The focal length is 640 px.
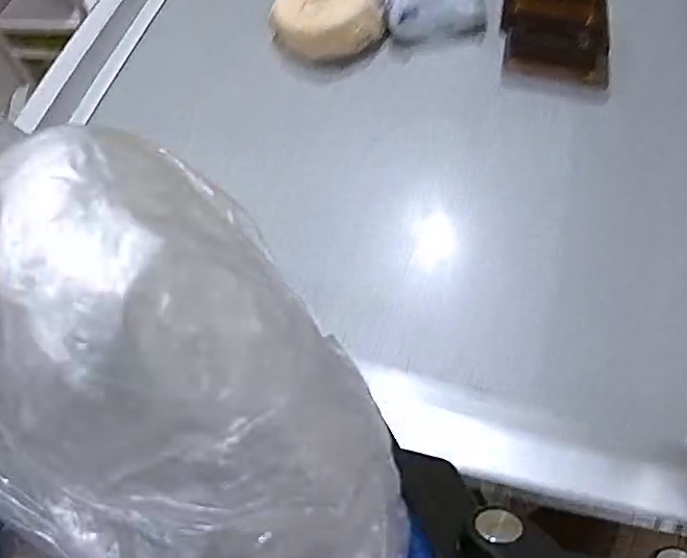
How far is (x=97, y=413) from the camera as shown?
73 mm

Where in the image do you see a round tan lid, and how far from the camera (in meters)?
(324, 18), 0.302 meters

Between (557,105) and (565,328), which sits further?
(557,105)

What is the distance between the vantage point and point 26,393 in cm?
7.3

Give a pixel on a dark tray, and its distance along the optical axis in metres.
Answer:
[554, 13], 0.296 metres

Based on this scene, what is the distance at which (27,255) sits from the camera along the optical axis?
0.071 meters

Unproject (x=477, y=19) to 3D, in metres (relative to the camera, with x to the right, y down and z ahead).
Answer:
(0.076, -0.133, 0.314)

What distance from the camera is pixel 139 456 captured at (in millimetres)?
74

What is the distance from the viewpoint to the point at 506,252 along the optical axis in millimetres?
259

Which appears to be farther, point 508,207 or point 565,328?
point 508,207

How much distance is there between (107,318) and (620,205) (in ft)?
0.810

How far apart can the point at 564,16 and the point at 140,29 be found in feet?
0.799

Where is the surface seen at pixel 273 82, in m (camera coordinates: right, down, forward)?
(-0.034, -0.100, 0.318)

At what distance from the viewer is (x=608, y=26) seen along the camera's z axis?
0.284 m

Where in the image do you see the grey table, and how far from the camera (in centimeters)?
(585,227), 26.0 centimeters

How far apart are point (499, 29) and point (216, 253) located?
29.1 centimetres

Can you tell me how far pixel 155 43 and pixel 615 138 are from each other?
0.258 metres

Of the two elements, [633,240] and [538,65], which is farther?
[538,65]

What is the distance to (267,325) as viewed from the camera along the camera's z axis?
0.081 m

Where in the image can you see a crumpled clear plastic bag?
[157, 383]

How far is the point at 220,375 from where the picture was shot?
0.076 metres
